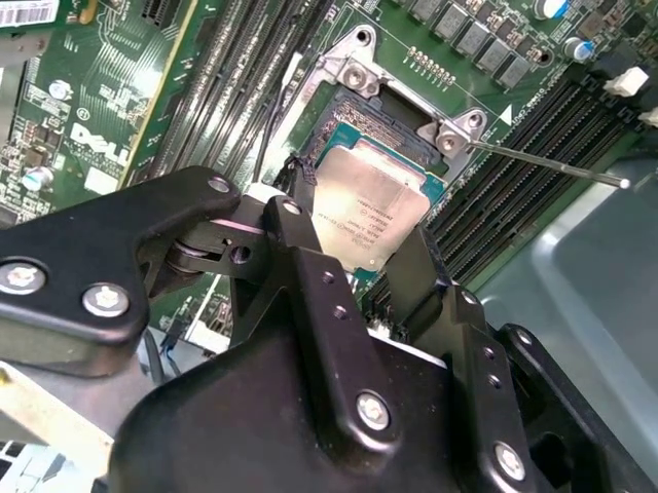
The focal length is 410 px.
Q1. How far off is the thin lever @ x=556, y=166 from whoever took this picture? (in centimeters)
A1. 12.3 centimeters

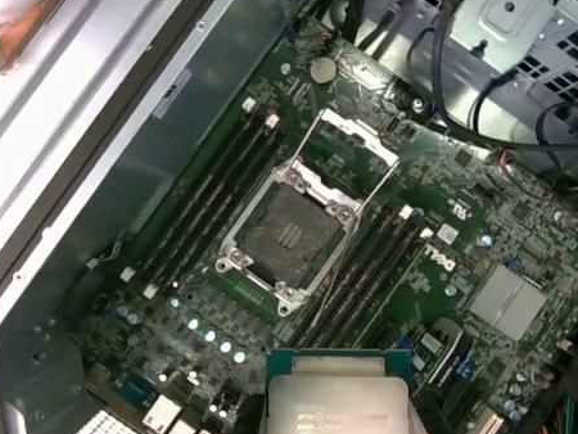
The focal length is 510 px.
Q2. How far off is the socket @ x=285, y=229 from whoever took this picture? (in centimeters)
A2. 37.4 centimeters

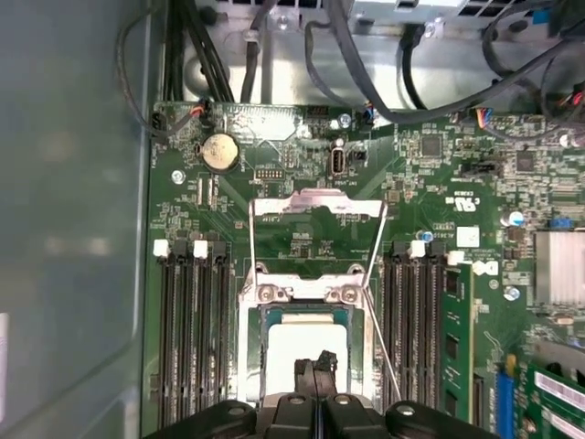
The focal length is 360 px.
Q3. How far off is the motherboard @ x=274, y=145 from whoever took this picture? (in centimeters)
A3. 20.9 centimeters

